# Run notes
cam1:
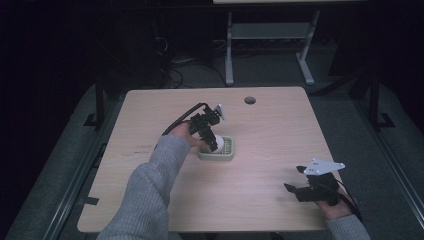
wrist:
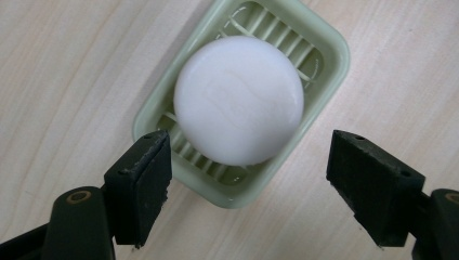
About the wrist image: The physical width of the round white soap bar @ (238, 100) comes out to 0.063 m.
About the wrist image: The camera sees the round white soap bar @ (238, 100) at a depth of 0.114 m.
